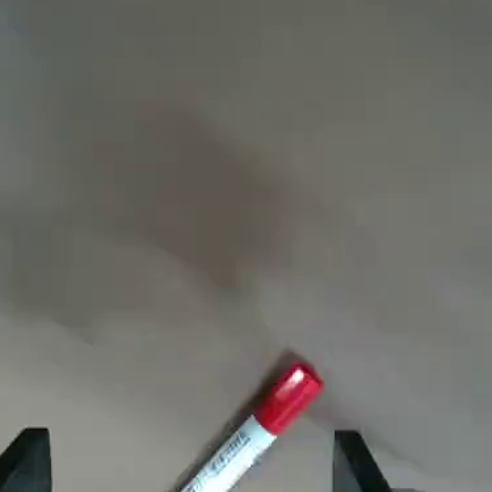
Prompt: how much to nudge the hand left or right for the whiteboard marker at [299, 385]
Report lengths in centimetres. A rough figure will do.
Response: It's 4 cm right.

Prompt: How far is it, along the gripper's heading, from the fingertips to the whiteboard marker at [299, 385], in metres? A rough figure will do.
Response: 0.06 m ahead.

